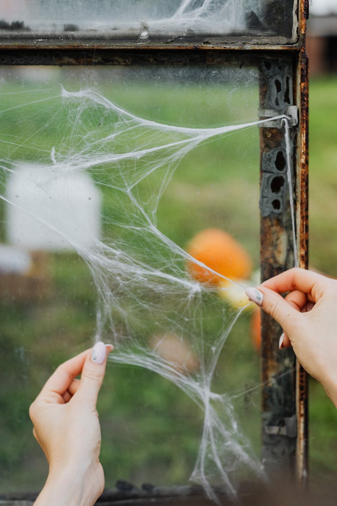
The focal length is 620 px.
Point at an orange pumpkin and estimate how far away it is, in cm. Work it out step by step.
Location: (218, 257)
Edge pixels: (187, 246), (251, 268)
Size in pixels = √((251 - 187)² + (268 - 246)²) = 68 px
Physical size ≈ 24.0 cm
Depth = focal length · physical size / size in pixels = 620 · 24.0 / 68 = 218.8 cm
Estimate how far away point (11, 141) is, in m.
2.15
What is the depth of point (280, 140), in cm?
215.2
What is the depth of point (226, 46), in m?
2.05
